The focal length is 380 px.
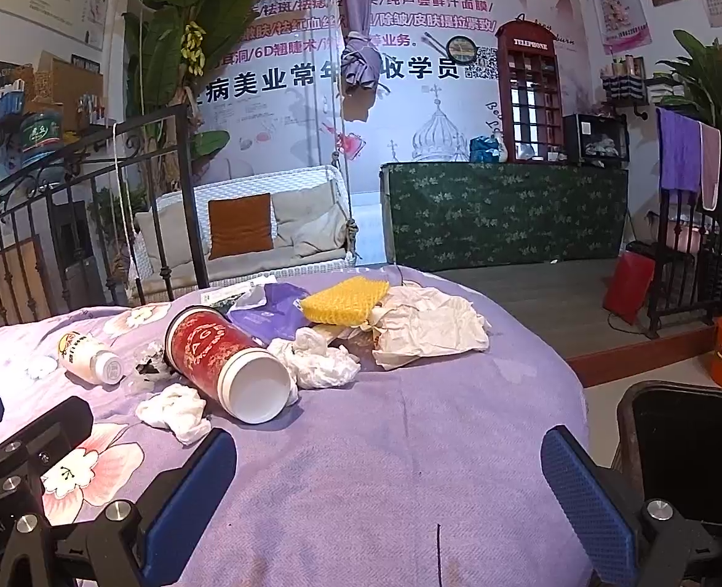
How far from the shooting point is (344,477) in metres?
0.252

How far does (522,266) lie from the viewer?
2.482 metres

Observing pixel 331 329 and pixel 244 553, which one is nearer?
pixel 244 553

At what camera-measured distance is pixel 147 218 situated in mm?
1875

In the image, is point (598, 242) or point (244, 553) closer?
point (244, 553)

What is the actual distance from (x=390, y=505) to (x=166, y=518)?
18.9cm

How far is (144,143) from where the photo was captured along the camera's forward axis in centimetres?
230.2

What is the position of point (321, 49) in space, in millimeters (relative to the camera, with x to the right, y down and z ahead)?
(-336, -1890, 2491)

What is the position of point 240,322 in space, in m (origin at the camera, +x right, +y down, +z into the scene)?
(-0.167, 0.037, 0.506)

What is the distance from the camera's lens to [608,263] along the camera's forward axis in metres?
2.396

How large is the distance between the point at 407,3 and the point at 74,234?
2.825 meters

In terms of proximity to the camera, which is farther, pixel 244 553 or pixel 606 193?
pixel 606 193

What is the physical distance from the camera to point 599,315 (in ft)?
5.227

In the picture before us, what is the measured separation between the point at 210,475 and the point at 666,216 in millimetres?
1705

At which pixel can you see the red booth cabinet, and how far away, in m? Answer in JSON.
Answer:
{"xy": [531, 98], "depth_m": 2.583}

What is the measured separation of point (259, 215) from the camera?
6.803 feet

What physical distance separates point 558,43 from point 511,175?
154.1cm

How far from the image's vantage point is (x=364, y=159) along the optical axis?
2.771 m
